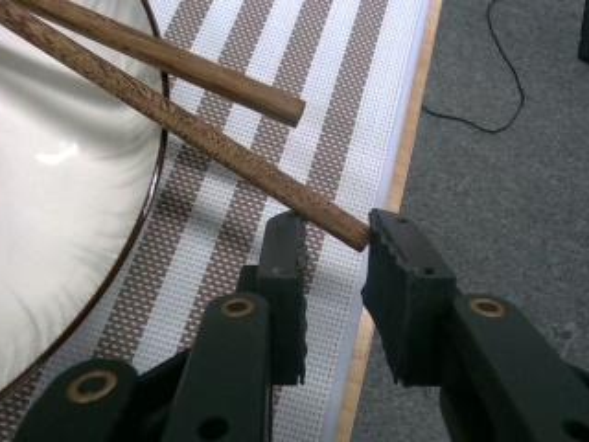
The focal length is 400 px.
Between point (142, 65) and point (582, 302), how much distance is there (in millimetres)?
1004

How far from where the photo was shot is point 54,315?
103mm

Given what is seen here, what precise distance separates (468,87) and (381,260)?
101.9 cm

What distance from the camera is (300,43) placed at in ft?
0.519

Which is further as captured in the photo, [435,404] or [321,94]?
[435,404]

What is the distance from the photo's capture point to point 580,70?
3.349 feet

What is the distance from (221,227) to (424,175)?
81.7cm

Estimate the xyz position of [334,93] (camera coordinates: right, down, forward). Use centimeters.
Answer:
(1.5, -4.9, 15.3)

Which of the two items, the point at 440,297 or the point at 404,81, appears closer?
the point at 440,297

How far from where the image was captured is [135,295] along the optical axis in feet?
0.407

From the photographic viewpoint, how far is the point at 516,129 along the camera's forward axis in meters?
0.943

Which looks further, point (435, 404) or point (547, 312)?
point (547, 312)

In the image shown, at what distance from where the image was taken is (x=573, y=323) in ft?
2.705

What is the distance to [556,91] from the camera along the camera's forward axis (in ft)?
3.253

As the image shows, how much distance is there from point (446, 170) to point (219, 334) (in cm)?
90.9

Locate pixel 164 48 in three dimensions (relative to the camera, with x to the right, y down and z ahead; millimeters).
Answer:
(-28, -37, 86)

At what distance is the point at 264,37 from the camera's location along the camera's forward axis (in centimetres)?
15.7

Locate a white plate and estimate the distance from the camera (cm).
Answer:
(13,212), 11.9 cm
